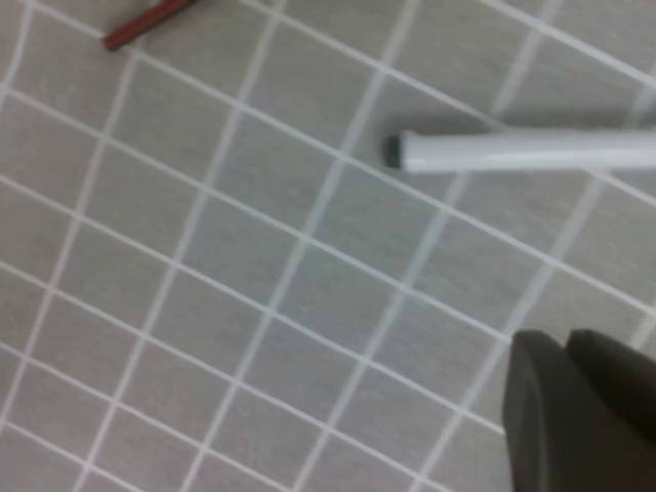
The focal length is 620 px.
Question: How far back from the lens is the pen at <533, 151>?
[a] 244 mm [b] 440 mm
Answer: a

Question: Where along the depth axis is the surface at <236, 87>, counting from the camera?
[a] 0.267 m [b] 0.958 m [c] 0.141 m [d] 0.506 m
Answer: a

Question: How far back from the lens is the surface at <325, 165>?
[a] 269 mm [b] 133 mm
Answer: a

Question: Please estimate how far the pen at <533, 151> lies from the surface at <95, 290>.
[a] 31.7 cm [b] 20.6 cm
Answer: b

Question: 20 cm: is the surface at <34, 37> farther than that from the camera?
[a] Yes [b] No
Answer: a

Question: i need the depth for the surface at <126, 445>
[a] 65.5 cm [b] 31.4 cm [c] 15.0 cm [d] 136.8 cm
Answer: b

